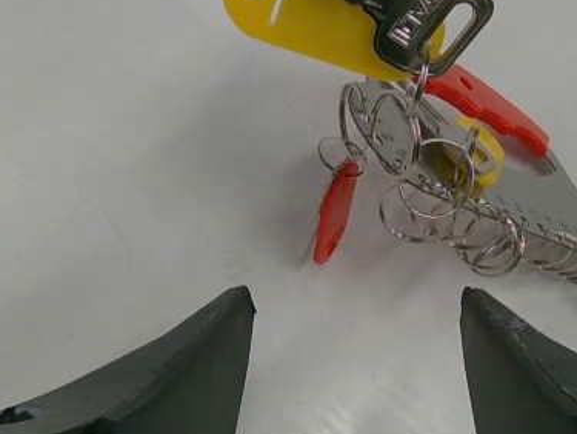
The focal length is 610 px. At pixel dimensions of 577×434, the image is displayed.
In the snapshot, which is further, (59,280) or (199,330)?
(59,280)

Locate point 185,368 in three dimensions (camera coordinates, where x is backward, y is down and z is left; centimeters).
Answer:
(-9.8, 2.4, 1.6)

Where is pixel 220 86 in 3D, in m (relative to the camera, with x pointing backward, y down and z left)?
(-0.281, -0.059, 0.030)

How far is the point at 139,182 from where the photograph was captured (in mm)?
257

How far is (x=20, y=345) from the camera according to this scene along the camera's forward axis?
0.739 ft

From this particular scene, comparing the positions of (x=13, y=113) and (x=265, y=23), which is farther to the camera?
(x=13, y=113)

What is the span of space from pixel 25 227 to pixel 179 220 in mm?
59

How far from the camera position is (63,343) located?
0.225m

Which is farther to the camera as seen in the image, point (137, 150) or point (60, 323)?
point (137, 150)

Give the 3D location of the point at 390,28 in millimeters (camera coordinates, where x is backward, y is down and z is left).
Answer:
(-128, -40, -22)

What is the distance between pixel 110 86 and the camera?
0.280m

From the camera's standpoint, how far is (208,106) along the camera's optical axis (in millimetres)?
276

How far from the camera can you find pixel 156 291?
0.235 m

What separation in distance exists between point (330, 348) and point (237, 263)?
4.9 centimetres

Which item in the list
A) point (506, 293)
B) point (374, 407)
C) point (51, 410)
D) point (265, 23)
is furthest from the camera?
point (506, 293)

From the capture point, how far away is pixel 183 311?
0.231 meters

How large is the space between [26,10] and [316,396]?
22.6 cm

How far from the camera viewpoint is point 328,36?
0.132 meters

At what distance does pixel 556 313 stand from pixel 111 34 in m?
0.235

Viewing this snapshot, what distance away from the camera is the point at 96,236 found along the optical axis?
24.6 cm

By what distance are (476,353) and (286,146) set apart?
0.157m

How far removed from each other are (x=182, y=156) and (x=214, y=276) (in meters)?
0.057

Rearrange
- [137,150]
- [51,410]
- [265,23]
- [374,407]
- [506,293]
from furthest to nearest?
[137,150] > [506,293] > [374,407] > [265,23] > [51,410]
